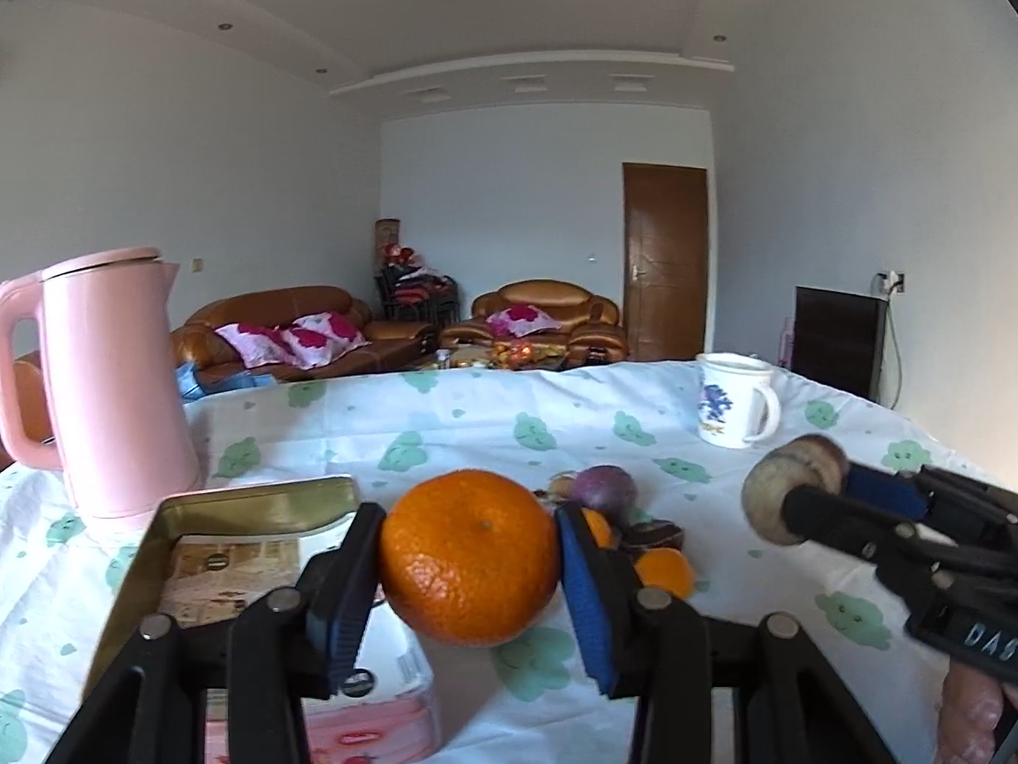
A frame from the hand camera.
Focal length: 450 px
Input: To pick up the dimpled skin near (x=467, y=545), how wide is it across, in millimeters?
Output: 42 millimeters
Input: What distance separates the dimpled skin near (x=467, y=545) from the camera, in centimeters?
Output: 9.5 centimeters
